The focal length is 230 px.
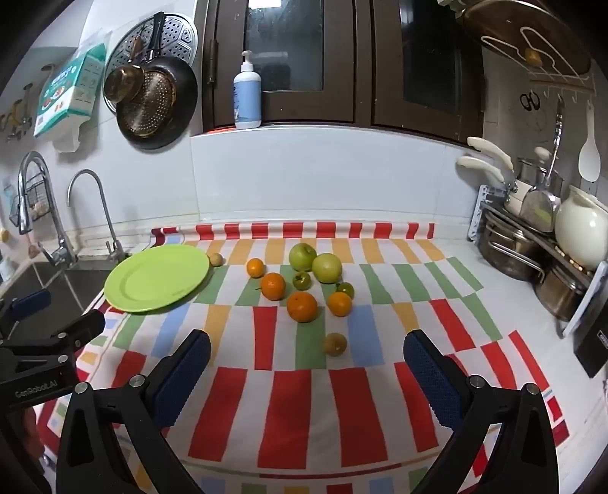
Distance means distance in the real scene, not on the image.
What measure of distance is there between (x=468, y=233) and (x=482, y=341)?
39.0 cm

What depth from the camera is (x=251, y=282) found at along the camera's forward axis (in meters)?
0.393

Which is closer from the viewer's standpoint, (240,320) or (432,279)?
(240,320)

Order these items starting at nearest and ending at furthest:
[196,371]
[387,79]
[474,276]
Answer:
[196,371] → [474,276] → [387,79]

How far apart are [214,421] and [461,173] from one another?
0.698 m

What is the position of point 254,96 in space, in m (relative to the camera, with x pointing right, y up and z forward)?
(-0.113, 0.349, 0.396)

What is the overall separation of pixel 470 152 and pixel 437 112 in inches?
5.31

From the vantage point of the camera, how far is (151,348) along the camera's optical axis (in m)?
0.254

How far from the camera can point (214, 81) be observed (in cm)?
40.6

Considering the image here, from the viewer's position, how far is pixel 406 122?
475mm

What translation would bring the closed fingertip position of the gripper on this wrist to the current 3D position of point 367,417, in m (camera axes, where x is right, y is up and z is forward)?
(0.060, -0.123, 0.066)

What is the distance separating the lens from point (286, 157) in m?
0.464

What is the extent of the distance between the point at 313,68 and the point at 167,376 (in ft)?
2.010

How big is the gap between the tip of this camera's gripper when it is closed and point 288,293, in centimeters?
24.2

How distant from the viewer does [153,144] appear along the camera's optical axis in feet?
1.310

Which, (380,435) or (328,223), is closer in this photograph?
(380,435)

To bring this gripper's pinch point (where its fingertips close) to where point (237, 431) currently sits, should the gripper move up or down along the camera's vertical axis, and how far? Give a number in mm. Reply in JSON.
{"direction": "down", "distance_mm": 132}

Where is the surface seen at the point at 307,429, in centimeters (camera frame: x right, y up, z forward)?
(0.1, -16.5, 18.7)

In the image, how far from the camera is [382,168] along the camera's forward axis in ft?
1.579

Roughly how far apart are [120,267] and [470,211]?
2.896 feet

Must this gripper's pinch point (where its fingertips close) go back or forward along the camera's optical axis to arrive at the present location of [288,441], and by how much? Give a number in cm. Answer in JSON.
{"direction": "forward", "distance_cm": 4.6}

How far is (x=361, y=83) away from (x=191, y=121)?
1.322ft

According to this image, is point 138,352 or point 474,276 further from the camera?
point 474,276

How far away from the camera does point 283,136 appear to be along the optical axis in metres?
0.440

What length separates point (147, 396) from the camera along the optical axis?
54 mm

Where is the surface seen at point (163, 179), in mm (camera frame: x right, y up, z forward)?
(-348, 200, 465)

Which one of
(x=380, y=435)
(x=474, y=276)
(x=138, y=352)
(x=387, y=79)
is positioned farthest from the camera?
(x=387, y=79)
